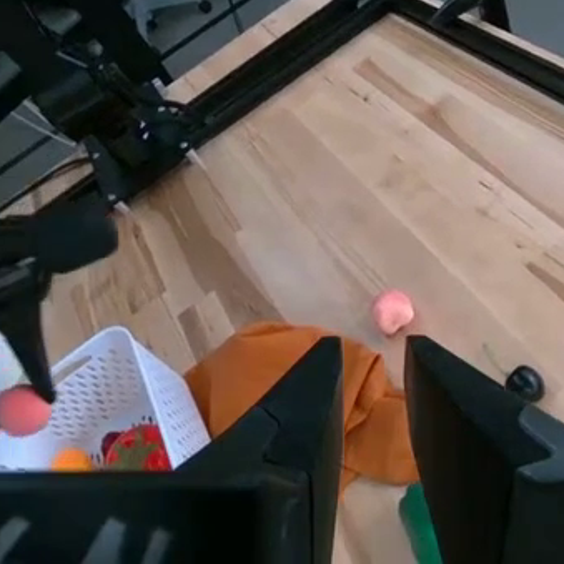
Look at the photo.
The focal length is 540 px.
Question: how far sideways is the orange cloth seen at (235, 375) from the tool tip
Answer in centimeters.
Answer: 8.3 cm to the left

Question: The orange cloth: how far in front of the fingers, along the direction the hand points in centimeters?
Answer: 26.7 cm

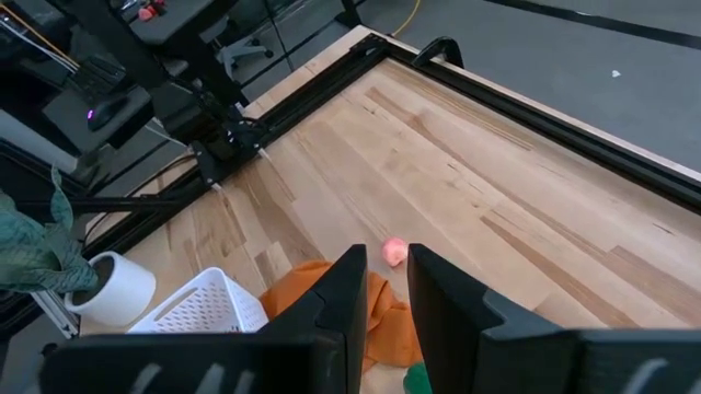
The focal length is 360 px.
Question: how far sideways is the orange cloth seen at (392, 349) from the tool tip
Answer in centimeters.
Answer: 2.5 cm to the right

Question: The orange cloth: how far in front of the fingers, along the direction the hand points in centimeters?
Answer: 18.9 cm

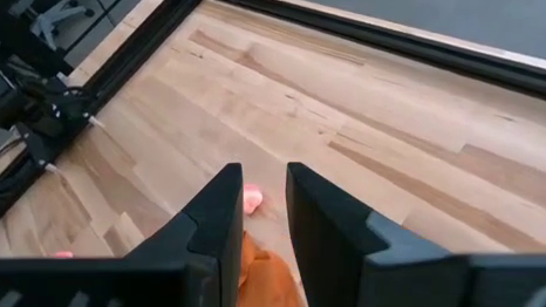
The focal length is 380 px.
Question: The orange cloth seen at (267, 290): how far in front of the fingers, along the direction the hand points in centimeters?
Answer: 18.2 cm

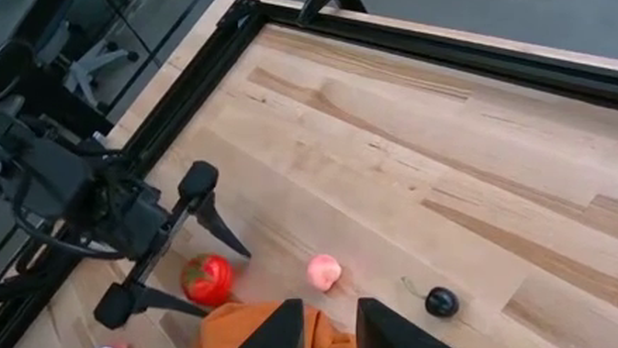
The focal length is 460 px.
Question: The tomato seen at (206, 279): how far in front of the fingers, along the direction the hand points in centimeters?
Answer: 32.0 cm

